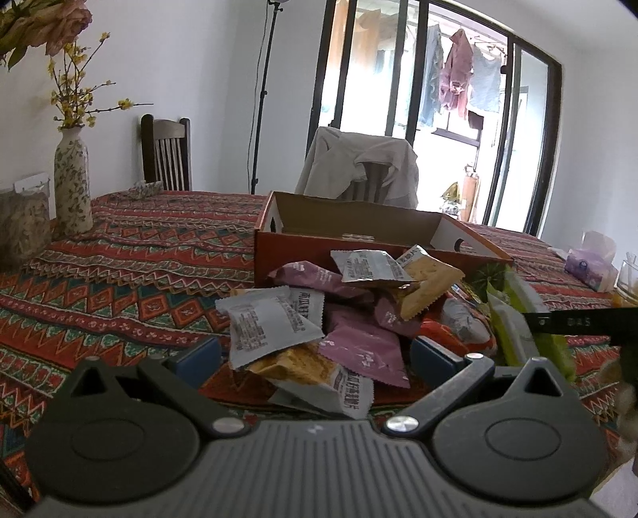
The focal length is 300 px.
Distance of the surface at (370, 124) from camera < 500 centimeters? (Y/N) Y
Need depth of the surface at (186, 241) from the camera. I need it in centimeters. about 42.3 centimeters
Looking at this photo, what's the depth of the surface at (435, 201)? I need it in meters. about 3.761 meters
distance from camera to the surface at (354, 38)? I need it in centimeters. about 180.8 centimeters
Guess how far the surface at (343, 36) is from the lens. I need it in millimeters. about 1702 millimeters
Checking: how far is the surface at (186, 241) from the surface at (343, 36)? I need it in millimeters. about 2116 millimeters
